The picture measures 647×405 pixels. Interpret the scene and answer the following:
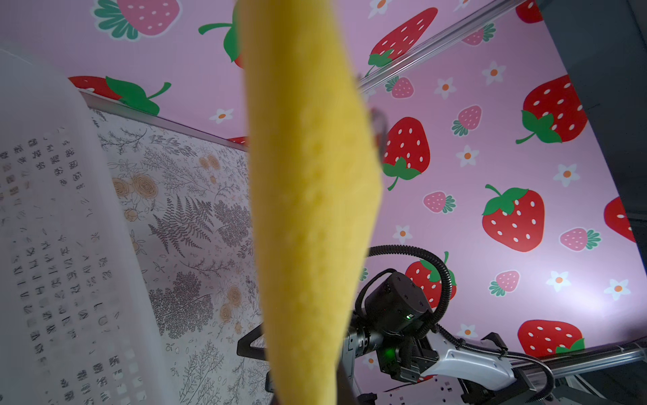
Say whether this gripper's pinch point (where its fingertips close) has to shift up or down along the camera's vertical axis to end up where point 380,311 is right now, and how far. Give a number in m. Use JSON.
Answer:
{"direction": "down", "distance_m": 0.070}

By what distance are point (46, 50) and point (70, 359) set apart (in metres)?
0.332

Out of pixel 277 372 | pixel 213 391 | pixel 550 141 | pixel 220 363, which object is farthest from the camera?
pixel 550 141

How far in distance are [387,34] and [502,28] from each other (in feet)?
1.255

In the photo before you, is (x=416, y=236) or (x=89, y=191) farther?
(x=416, y=236)

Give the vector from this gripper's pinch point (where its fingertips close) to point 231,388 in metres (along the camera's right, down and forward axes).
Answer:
(-0.132, 0.213, 0.268)

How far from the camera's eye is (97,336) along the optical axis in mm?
177

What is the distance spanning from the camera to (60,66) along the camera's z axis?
0.967 feet

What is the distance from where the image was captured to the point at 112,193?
7.72 inches

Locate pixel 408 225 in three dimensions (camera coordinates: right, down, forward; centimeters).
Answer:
(32.0, 4.2, 77.0)

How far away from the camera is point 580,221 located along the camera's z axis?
2.147 ft

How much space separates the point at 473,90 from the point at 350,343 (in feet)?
2.564

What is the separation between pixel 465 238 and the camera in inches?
28.81

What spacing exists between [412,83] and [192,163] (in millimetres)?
684

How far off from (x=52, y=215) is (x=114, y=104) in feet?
0.913

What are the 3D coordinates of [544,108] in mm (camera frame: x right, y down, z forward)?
(657, -278, 644)

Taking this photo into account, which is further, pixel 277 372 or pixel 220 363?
pixel 220 363

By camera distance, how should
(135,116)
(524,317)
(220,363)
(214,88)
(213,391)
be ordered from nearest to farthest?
(213,391) < (220,363) < (135,116) < (214,88) < (524,317)

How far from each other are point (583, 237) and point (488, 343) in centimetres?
54.8

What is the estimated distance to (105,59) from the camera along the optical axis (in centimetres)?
31.4

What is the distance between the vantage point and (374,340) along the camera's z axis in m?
0.309

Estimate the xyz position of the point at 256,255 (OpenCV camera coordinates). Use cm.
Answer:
(-2.1, 1.4, 8.1)

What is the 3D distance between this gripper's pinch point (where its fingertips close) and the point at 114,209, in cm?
20.5

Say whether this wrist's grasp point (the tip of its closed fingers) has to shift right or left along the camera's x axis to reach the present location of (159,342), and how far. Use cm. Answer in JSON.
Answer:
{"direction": "left", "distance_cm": 12.9}

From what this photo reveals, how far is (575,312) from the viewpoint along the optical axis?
2.255ft

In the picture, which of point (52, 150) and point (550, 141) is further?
point (550, 141)

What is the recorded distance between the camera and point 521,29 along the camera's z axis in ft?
2.093
